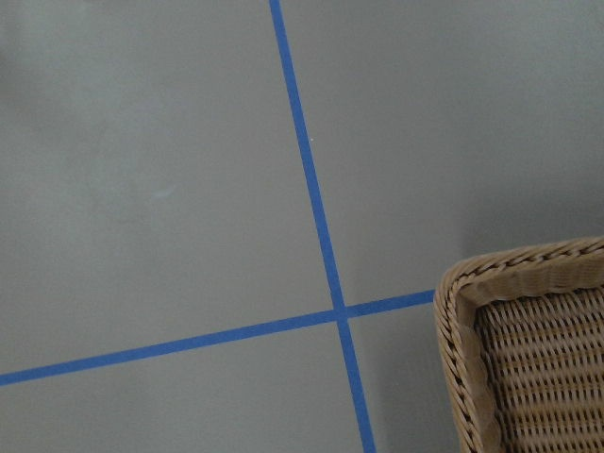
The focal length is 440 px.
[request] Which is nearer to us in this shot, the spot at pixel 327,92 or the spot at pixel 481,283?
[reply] spot at pixel 481,283
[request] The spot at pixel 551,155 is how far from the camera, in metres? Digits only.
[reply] 0.383
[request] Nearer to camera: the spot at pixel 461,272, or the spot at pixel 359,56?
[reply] spot at pixel 461,272
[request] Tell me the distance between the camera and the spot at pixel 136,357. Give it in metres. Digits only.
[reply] 0.416
